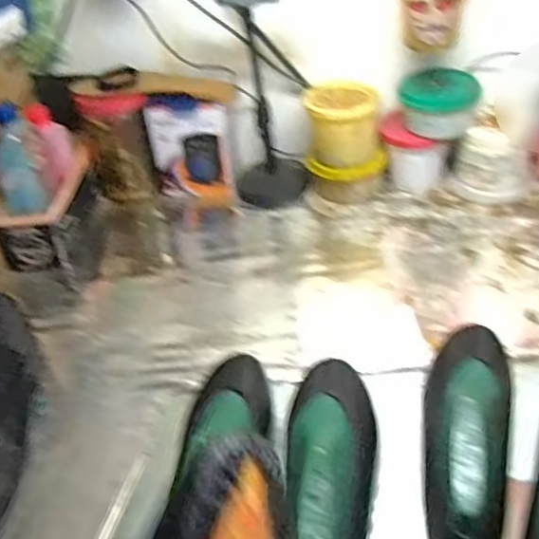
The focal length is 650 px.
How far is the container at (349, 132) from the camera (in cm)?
92.6
